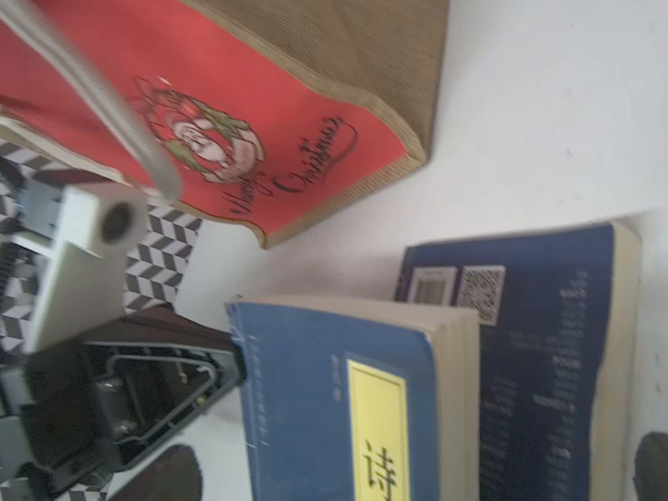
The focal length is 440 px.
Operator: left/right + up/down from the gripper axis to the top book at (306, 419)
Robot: It's 2.5 centimeters to the left and 4.2 centimeters down in the gripper's frame.
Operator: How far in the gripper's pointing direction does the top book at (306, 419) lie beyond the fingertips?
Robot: About 4.4 centimeters, forward only.
